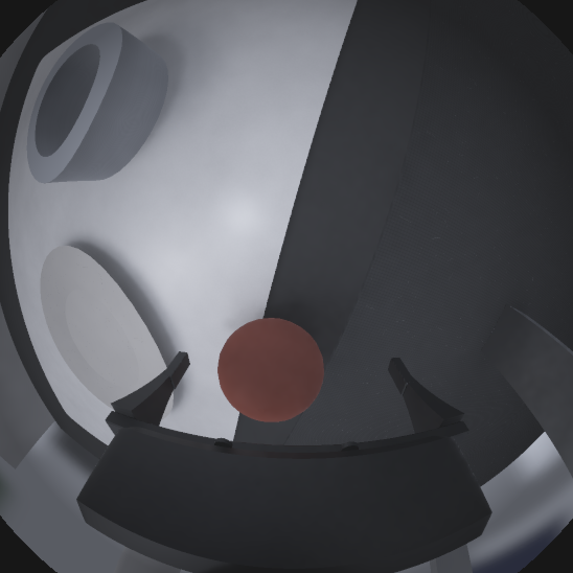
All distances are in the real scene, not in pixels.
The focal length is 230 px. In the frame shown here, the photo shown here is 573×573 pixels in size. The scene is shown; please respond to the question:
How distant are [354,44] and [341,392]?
3.918 ft

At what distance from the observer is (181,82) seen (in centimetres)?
9.0

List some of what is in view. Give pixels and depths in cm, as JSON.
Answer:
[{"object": "plate", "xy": [97, 327], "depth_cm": 15.8}, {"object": "ball", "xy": [271, 369], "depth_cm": 9.1}]

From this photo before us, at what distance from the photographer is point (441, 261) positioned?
30.12 inches

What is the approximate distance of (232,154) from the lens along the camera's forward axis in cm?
10.7

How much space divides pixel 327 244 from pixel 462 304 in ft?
3.41

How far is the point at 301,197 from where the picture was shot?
0.11 metres

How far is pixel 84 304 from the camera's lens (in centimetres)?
15.2

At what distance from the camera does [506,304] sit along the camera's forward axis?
30.50 inches

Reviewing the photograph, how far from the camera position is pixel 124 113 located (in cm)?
7.4

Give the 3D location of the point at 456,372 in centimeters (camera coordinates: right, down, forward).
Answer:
(92.5, 47.0, 94.3)

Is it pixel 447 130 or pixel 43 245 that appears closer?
pixel 43 245

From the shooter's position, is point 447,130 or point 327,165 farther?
point 447,130

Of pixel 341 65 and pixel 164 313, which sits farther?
pixel 164 313

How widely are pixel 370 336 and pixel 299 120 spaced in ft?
3.05

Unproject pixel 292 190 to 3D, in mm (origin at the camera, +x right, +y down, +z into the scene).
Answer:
(3, -49, 111)

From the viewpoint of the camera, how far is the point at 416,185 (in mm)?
681

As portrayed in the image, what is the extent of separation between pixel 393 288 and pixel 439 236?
0.28m
